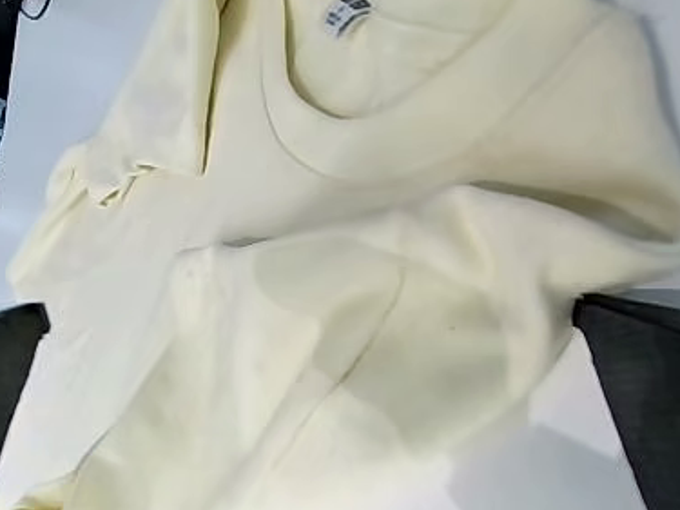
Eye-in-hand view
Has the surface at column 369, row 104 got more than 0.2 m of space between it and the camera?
no

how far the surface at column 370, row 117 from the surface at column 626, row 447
0.11 m

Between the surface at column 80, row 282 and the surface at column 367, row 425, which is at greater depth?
the surface at column 80, row 282

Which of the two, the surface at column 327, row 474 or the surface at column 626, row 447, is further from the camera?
the surface at column 327, row 474

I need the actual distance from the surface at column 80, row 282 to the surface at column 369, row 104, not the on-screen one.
0.25 m

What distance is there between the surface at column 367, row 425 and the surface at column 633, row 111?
0.08 m

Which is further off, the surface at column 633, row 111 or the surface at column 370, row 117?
the surface at column 370, row 117

